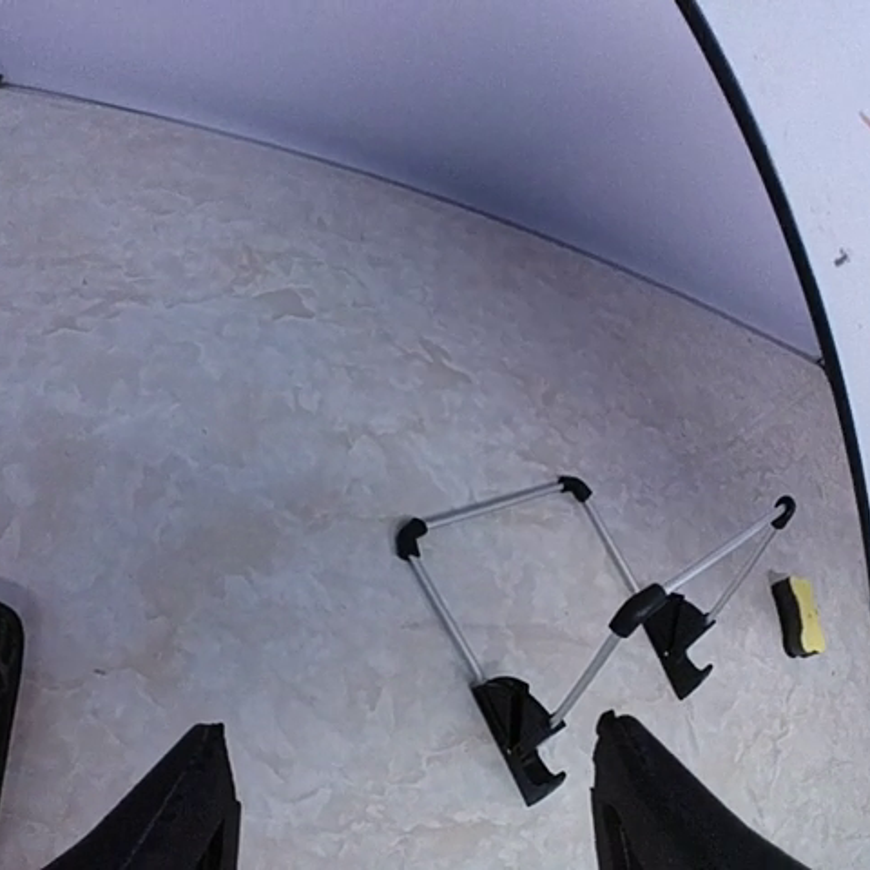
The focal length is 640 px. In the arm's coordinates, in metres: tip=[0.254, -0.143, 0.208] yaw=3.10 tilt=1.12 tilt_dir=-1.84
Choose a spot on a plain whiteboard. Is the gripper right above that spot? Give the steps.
Plain whiteboard: at (861, 95)
Going straight down, the gripper lands at: (220, 797)
Gap right in the image ~ 0.096 m
Gap up in the image ~ 0.139 m
Image right, in the arm's axes = (cos(yaw), sin(yaw)) = (cos(3.10), sin(3.10)) = (-0.999, 0.042)
Image up, in the arm's axes = (-sin(yaw), cos(yaw)) = (-0.042, -0.999)
Move = gap right * image right + gap up * image up = 0.096 * (-0.999, 0.042) + 0.139 * (-0.042, -0.999) = (-0.102, -0.135) m
Target = tip + move = (0.254, -0.143) + (-0.102, -0.135) = (0.152, -0.278) m
Distance to move = sqrt((-0.102)**2 + (-0.135)**2) = 0.169 m
Lined up (within 0.02 m)? 0.169 >= 0.02, so no
